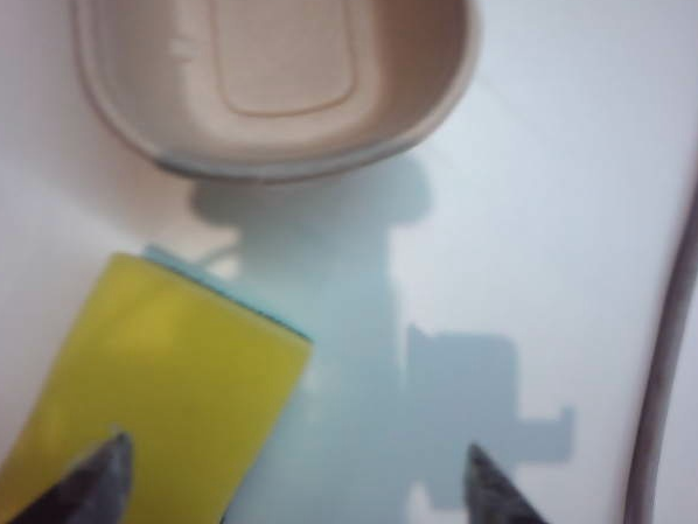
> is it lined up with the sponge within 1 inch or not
no
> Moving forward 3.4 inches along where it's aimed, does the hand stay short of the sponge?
no
